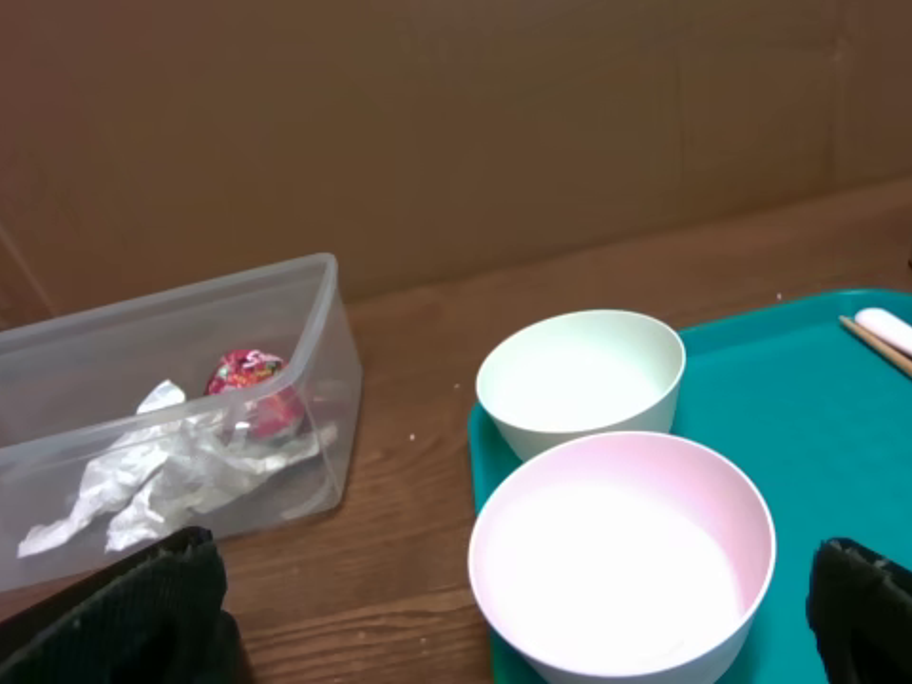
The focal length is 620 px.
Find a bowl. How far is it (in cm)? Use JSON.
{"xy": [620, 561], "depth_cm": 27.6}
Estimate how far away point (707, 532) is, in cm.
26.8
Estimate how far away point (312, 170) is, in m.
0.568
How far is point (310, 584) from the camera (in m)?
0.320
